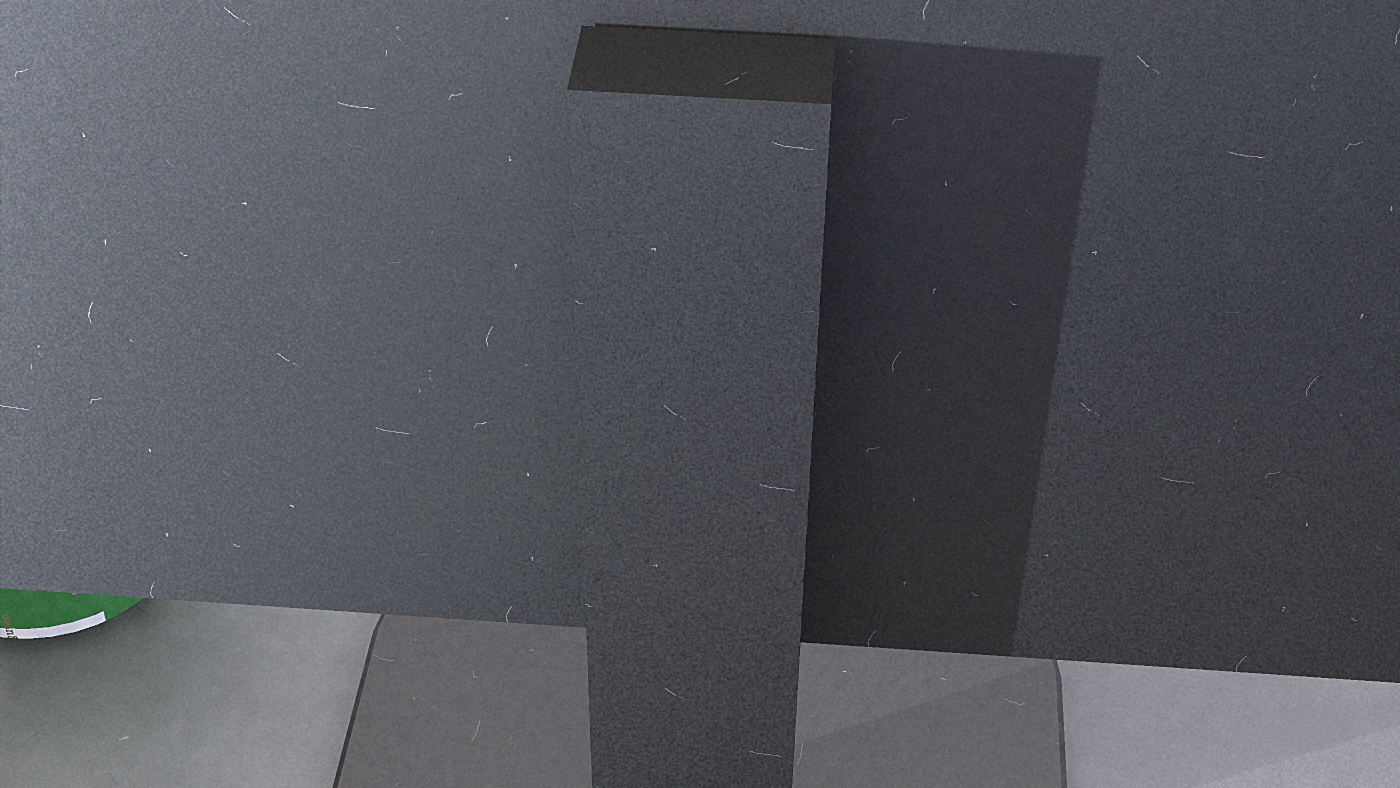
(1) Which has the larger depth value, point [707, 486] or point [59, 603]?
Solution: point [59, 603]
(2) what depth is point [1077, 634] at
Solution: 596 mm
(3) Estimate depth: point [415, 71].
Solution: 494 mm
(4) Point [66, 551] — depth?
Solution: 608 mm
